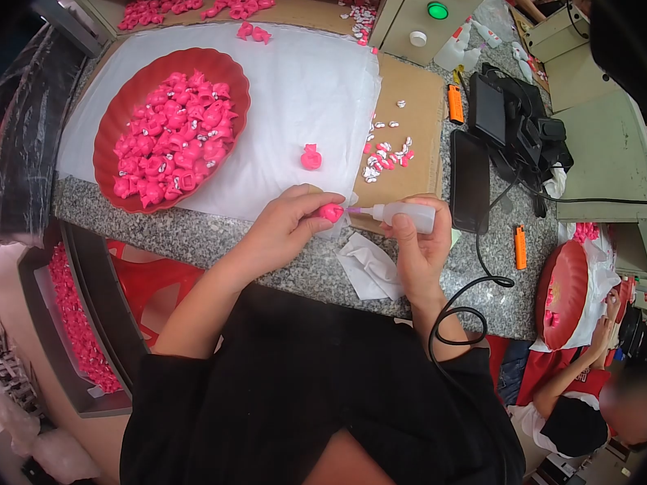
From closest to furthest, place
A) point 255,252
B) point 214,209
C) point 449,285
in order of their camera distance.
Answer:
point 255,252 → point 214,209 → point 449,285

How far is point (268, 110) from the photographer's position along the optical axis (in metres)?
0.302

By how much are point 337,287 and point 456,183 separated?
0.237m

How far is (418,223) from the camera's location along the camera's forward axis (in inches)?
9.05

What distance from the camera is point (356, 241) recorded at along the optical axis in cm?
32.2

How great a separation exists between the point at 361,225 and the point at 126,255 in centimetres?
121.6

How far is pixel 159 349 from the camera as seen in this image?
0.249 m

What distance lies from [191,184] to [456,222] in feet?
1.202

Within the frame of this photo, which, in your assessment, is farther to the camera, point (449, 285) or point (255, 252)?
point (449, 285)

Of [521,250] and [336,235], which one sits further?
[521,250]

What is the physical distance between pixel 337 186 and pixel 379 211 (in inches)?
3.12

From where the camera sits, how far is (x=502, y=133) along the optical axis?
320mm

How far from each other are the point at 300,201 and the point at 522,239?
15.72 inches

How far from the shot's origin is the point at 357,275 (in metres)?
0.328

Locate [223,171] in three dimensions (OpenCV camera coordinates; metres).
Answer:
(-0.129, -0.095, 0.299)

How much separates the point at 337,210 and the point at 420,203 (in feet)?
0.304

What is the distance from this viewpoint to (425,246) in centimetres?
24.1

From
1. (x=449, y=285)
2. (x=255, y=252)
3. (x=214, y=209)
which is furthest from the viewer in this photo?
(x=449, y=285)

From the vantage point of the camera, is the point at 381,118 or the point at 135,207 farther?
the point at 381,118

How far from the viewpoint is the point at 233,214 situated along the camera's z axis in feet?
1.016

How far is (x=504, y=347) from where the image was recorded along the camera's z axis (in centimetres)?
70.6

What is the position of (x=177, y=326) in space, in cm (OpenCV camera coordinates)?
(-17.5, 9.8, 25.1)

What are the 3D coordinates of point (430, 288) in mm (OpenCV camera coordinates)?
(117, 48, 253)
